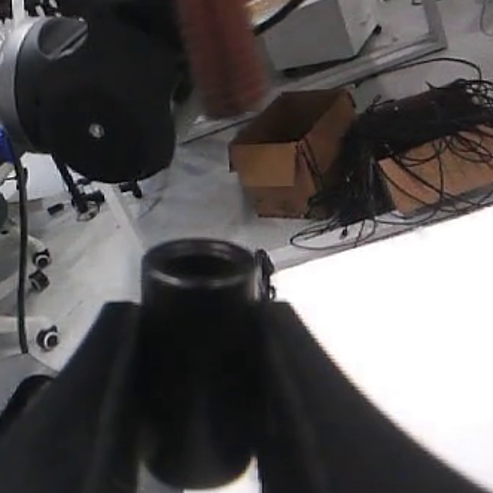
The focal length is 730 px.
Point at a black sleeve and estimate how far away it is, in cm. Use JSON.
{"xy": [200, 398], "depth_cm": 10.5}
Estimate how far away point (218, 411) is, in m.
0.106
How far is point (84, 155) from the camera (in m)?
0.258
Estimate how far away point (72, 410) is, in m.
0.082
